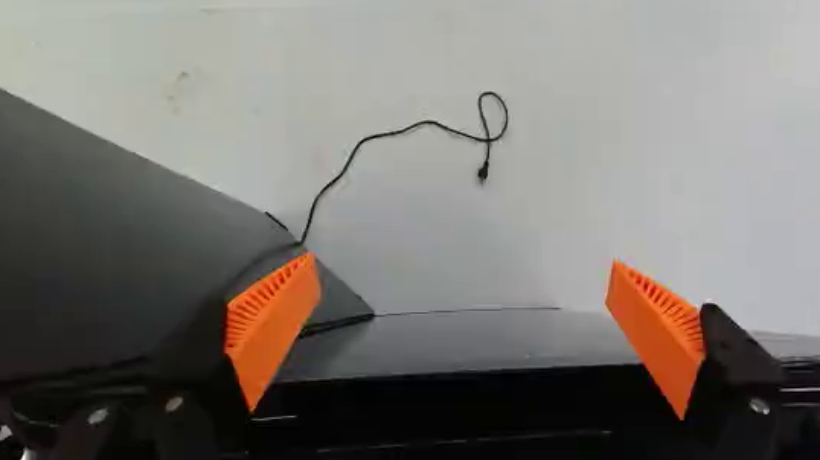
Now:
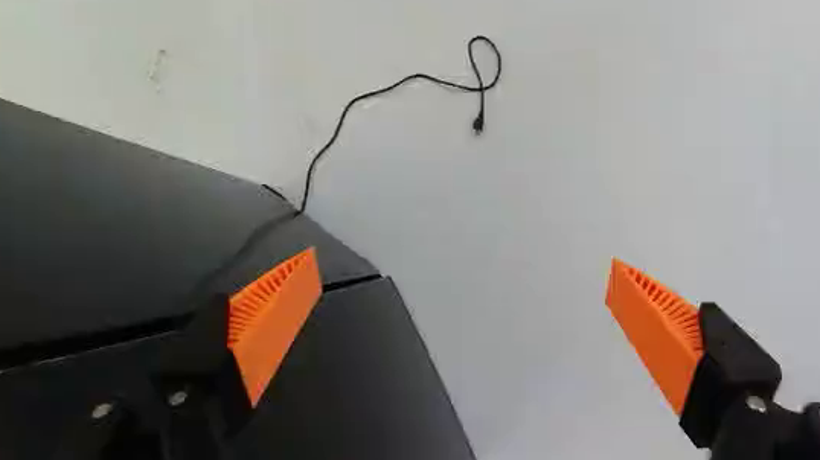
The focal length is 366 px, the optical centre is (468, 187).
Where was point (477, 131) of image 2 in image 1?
[482, 179]
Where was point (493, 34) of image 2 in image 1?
[501, 90]
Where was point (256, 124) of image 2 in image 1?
[267, 152]
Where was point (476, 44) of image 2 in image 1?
[485, 99]
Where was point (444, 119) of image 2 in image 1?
[450, 165]
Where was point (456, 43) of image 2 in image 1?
[467, 97]
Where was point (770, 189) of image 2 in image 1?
[752, 258]
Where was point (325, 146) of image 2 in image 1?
[332, 181]
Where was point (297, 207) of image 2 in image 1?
[298, 238]
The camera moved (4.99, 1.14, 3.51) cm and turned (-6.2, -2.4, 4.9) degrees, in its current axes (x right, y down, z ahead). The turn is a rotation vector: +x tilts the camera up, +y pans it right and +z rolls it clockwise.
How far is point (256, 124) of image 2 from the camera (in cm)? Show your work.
In image 1: (267, 152)
Lens distortion: small
Corrected for the turn = (267, 152) rotated by (6.2, 2.4, -4.9) degrees = (280, 129)
Parallax in x = 280 - 256 = 24 px
Pixels from centre = 280 - 468 = -188 px
Depth = (focal length · move right - pixels from centre · move ahead) / parallax = (366 · 4.99 - (-188) · 3.51) / 24 = (1826.34 - (-659.88)) / 24 = 2486.22 / 24 = 103.6 cm
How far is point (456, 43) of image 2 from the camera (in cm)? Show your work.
In image 1: (467, 97)
Lens distortion: small
Corrected for the turn = (467, 97) rotated by (6.2, 2.4, -4.9) degrees = (473, 53)
Parallax in x = 473 - 456 = 17 px
Pixels from centre = 473 - 468 = 5 px
Depth = (focal length · move right - pixels from centre · move ahead) / parallax = (366 · 4.99 - 5 · 3.51) / 17 = (1826.34 - 17.55) / 17 = 1808.79 / 17 = 106.4 cm
